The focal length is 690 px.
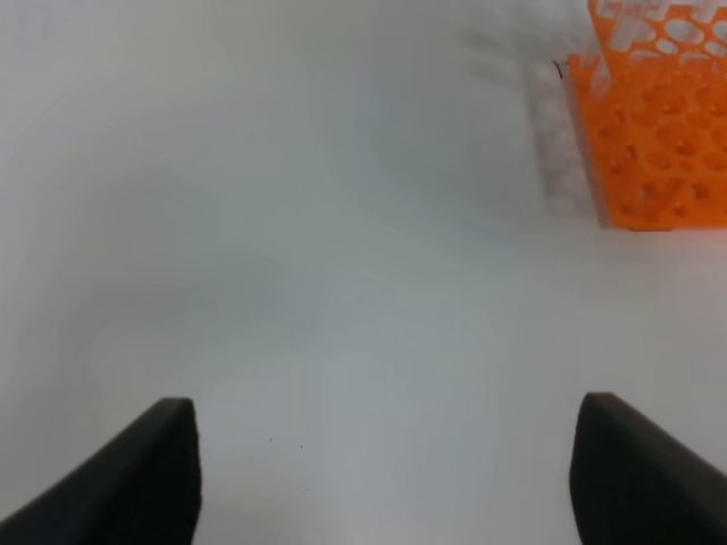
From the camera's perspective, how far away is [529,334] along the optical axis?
36.2cm

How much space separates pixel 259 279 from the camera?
14.65 inches

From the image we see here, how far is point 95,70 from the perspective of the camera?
0.48m

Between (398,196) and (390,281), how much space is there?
0.07 metres

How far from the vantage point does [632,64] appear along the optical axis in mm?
412

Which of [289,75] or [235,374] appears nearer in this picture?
[235,374]

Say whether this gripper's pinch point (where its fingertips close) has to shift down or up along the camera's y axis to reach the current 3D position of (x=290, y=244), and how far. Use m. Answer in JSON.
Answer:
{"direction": "up", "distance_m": 0.048}

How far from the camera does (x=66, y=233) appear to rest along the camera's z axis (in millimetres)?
384

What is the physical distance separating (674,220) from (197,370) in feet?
0.93

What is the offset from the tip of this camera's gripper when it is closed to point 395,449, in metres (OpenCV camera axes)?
(0.009, 0.049, 0.192)

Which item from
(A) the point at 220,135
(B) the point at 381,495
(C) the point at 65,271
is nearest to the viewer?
(B) the point at 381,495

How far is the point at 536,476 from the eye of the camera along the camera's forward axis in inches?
12.29

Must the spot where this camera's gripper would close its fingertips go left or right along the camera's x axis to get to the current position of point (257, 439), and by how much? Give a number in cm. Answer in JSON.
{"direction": "left", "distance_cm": 5.4}

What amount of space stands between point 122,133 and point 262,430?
0.752ft

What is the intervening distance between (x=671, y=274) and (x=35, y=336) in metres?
0.34

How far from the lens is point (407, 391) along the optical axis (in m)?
0.34

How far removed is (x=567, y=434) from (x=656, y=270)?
0.412ft

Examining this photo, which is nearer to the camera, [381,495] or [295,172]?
[381,495]

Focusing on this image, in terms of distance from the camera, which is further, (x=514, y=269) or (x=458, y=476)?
(x=514, y=269)

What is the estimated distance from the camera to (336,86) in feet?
1.59

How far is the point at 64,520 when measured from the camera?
90 mm

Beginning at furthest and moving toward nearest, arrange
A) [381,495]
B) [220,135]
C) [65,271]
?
[220,135] > [65,271] > [381,495]

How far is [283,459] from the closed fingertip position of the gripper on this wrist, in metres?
0.20

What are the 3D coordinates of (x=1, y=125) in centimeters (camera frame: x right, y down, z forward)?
(-23.1, -9.5, 43.7)

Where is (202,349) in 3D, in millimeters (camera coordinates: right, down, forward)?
(-83, 36, 342)

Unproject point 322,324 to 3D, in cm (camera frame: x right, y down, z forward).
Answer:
(-2.5, 2.5, 35.7)
